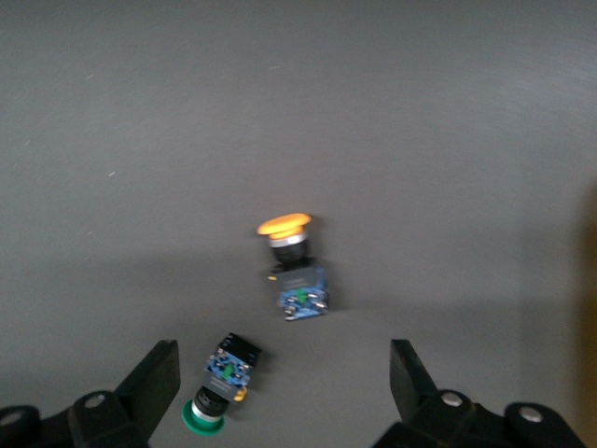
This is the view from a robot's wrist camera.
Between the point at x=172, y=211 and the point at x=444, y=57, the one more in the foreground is the point at x=444, y=57.
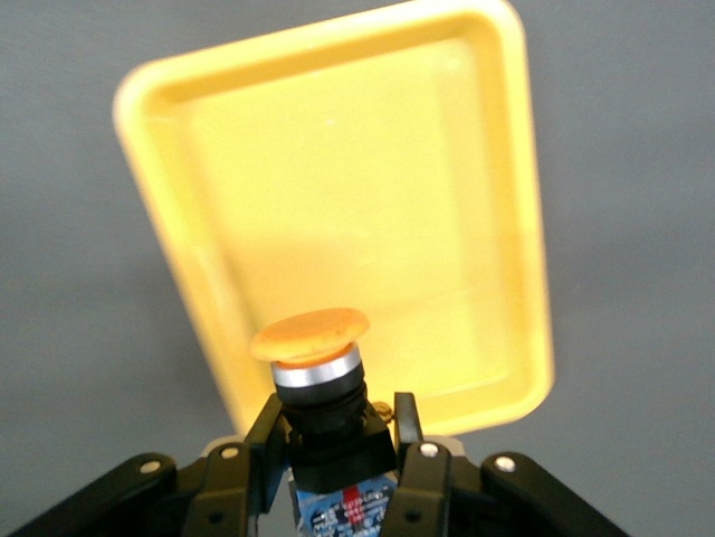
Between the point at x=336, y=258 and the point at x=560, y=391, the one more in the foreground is the point at x=336, y=258.
